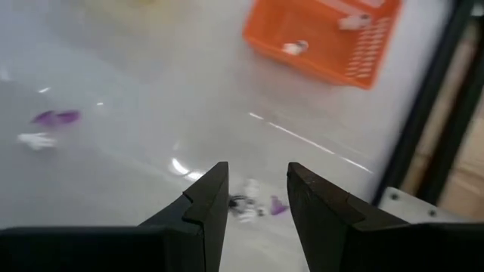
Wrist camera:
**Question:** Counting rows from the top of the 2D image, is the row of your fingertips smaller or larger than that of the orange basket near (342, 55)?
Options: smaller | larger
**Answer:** larger

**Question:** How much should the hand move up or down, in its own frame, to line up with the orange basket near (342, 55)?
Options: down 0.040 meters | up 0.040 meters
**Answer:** up 0.040 meters

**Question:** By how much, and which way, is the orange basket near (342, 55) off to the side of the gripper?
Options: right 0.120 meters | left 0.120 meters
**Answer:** right 0.120 meters

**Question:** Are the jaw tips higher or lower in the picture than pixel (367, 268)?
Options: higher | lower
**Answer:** higher

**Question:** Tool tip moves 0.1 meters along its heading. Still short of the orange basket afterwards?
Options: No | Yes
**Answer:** Yes

